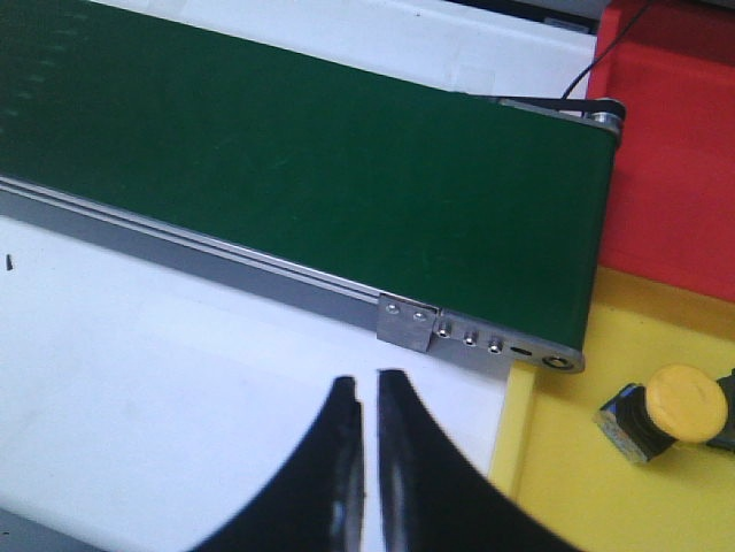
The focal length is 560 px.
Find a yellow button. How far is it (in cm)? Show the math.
Pixel: (685, 401)
Endpoints: (668, 434), (705, 372)
Apparent span = √((705 − 668)² + (434 − 372)²) = 72 px
Real span ≈ 3.7 cm
Depth = focal length × real span ÷ apparent span = 560 × 3.7 ÷ 72 = 28.8 cm
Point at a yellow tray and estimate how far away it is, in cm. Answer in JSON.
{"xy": [557, 466], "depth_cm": 33.6}
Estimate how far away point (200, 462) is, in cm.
33.7
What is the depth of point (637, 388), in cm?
32.2
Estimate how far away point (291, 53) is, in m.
0.385
